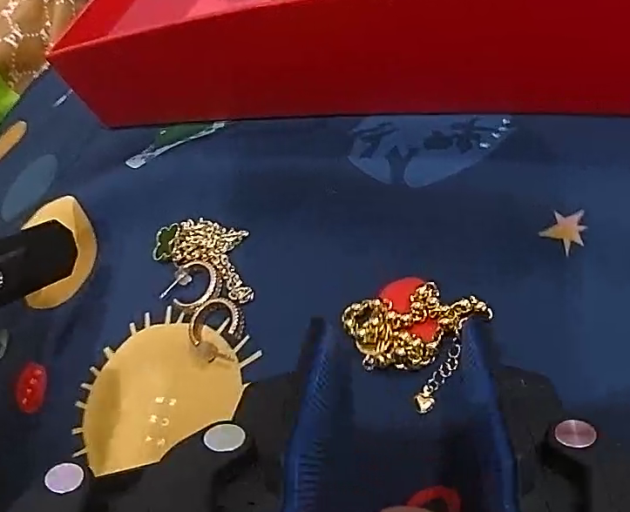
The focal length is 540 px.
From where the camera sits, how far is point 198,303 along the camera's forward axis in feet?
0.533

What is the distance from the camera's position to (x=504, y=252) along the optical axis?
0.128 meters

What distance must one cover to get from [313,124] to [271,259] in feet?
0.162

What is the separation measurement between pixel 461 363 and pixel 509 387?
30mm

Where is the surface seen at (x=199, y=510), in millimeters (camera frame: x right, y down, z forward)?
(-17, 34, 66)

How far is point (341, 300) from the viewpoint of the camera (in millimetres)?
145

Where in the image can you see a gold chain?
[411,327]

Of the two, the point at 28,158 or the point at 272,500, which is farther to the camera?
the point at 28,158

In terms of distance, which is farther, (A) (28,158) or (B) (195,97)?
(A) (28,158)

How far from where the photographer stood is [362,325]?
13.8 centimetres

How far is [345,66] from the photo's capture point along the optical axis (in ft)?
0.503

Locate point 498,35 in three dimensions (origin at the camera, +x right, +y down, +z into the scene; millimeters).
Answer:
(46, -56, 123)

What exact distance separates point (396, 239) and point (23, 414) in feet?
0.487

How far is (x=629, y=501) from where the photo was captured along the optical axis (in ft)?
0.194

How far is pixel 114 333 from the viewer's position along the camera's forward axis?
173mm

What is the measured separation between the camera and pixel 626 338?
0.107 metres

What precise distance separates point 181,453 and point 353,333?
0.225ft

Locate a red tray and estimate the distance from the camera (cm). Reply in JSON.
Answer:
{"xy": [398, 70], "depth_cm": 14.7}
